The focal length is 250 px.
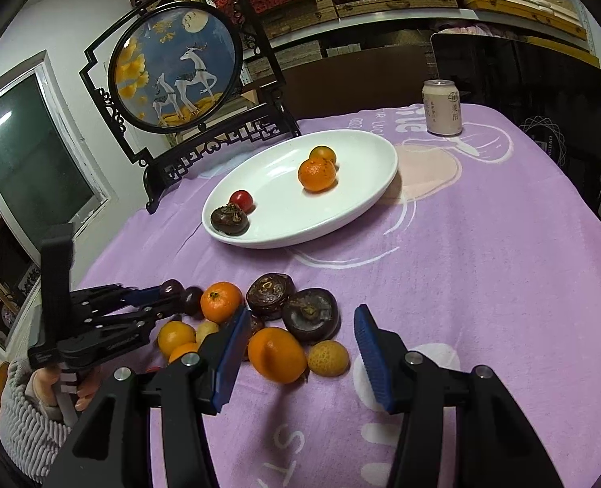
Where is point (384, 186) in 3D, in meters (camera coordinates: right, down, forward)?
(0.078, -0.054, 0.218)

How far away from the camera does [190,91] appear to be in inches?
16.21

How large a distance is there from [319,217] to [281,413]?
194 millimetres

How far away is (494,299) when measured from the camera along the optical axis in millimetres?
133

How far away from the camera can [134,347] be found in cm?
15.2

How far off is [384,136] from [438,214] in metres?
0.234

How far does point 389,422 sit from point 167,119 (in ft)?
1.995

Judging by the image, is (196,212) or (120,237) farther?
(120,237)

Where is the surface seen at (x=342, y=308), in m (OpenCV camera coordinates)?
(0.032, 0.048, 0.182)

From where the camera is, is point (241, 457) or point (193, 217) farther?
point (193, 217)

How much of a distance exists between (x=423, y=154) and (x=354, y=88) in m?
0.843

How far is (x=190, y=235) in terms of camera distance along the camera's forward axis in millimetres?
343

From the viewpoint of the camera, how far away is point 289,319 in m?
0.167

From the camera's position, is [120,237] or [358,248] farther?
[120,237]

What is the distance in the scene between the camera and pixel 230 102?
1.124 m

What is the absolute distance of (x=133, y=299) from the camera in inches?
8.54

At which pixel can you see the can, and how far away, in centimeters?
(441, 108), 29.8 centimeters

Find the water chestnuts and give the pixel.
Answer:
(310, 314)

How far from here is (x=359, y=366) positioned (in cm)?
14.4
